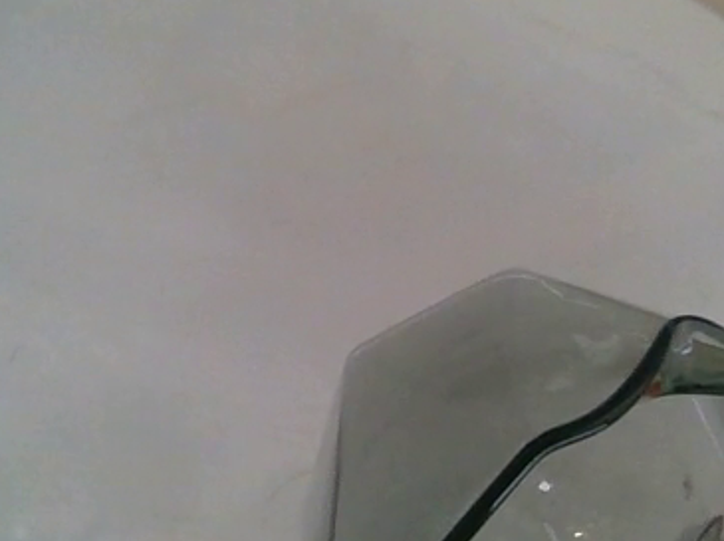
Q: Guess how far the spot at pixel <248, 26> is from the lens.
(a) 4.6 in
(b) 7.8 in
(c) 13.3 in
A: (c)
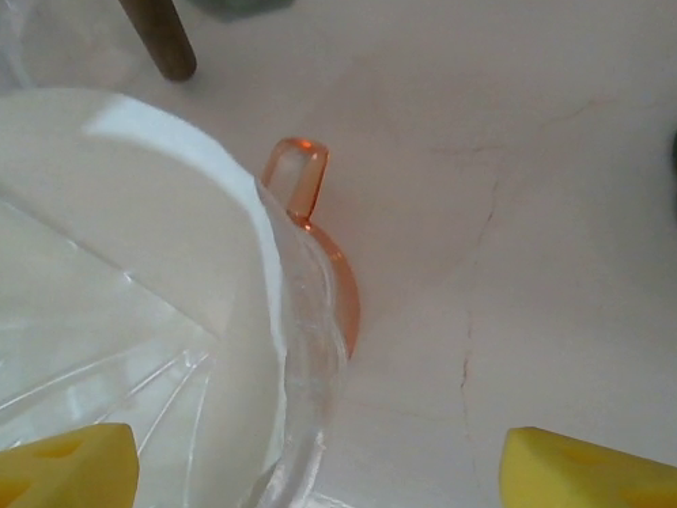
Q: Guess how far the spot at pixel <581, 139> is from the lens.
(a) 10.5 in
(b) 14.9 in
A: (a)
